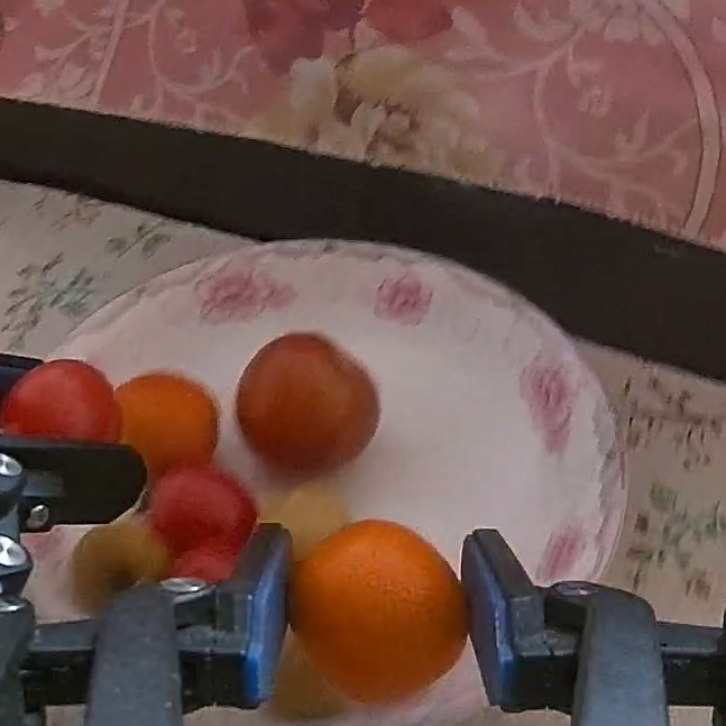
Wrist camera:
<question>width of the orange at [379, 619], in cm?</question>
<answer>2.8 centimetres</answer>
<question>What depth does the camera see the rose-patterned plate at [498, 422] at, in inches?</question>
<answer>10.4 inches</answer>
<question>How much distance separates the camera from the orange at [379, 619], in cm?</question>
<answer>12.8 centimetres</answer>
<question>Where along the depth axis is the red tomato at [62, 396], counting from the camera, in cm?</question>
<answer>17.6 centimetres</answer>
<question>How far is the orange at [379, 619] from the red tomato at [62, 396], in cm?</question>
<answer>9.0 centimetres</answer>
